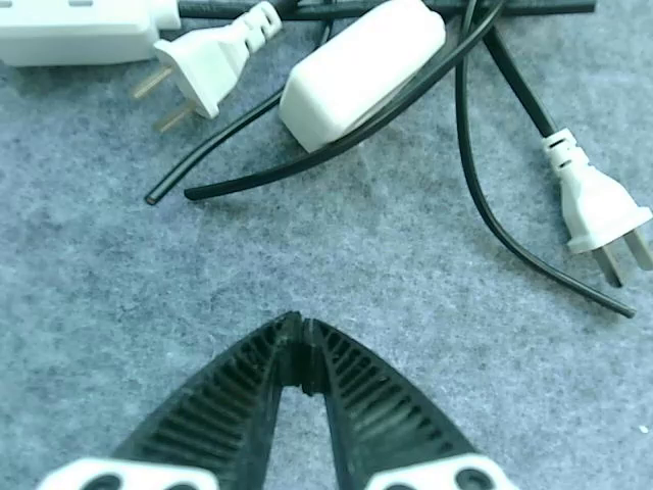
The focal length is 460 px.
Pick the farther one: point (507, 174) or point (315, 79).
Point (507, 174) is the farther one.
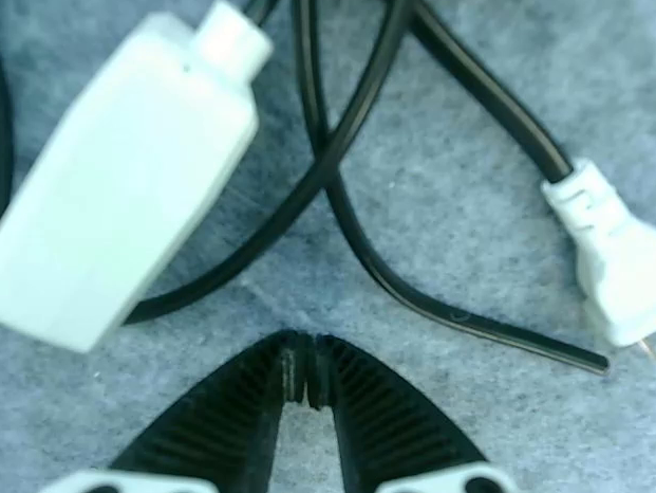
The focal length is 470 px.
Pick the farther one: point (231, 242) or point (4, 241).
Point (231, 242) is the farther one.
